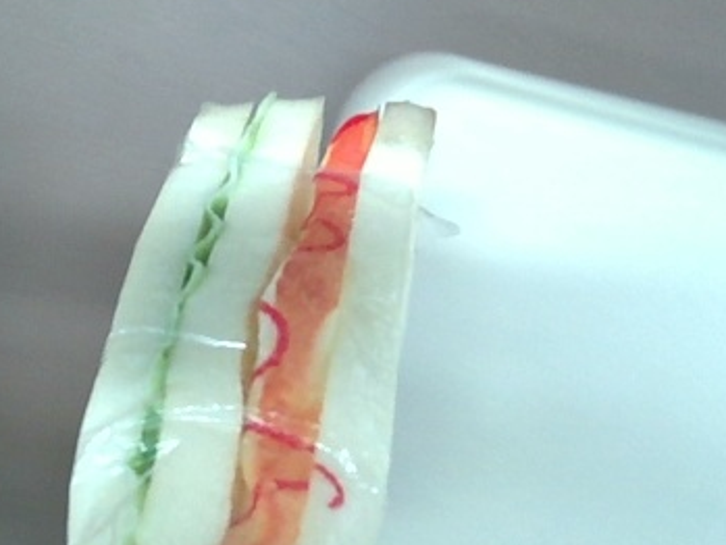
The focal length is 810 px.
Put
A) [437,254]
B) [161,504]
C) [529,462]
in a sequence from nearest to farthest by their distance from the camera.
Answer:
[161,504] → [437,254] → [529,462]

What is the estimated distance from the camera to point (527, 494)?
32.6cm

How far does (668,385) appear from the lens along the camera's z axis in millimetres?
325

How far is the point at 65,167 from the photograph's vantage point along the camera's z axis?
0.915ft

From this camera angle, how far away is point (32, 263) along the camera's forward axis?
0.28 m

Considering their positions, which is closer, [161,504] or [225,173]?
[161,504]

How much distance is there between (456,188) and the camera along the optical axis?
29.8 centimetres

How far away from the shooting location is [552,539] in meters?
0.33

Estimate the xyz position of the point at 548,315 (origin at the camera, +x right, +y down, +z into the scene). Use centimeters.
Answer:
(6.9, 1.7, 31.3)

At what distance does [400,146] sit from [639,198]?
0.19 m

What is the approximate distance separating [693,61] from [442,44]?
0.09m

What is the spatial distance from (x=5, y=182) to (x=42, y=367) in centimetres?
6.9

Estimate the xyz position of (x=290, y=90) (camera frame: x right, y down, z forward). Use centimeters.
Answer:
(-2.6, -6.3, 28.6)

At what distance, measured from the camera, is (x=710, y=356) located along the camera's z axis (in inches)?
12.79

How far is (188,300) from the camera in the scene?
115 millimetres

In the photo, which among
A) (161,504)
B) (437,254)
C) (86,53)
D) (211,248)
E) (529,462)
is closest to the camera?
(161,504)

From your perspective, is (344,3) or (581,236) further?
(581,236)

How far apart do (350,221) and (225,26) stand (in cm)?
17.6

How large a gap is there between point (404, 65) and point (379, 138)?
0.16 meters

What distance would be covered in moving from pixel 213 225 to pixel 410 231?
0.101 ft

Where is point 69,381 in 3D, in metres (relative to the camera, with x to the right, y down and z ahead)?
(-0.111, 0.041, 0.293)

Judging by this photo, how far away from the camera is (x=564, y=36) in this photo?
0.969ft

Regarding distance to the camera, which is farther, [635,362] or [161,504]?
[635,362]
